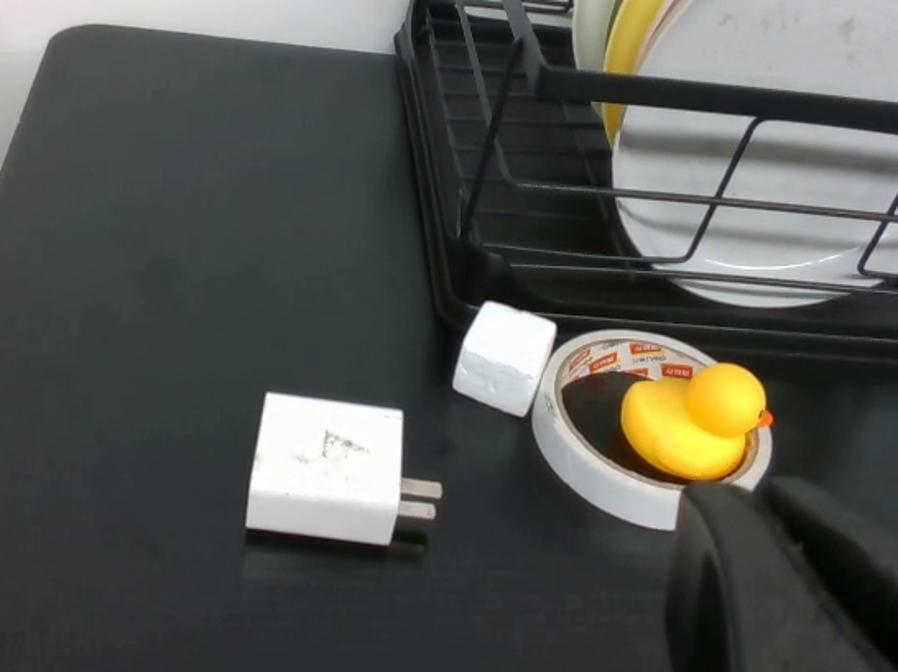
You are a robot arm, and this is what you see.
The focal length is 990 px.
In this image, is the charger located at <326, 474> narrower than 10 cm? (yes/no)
Yes
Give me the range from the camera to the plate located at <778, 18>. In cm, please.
Around 44.8 cm.
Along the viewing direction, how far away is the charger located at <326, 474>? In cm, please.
The camera is 35.0 cm from the charger located at <326, 474>.
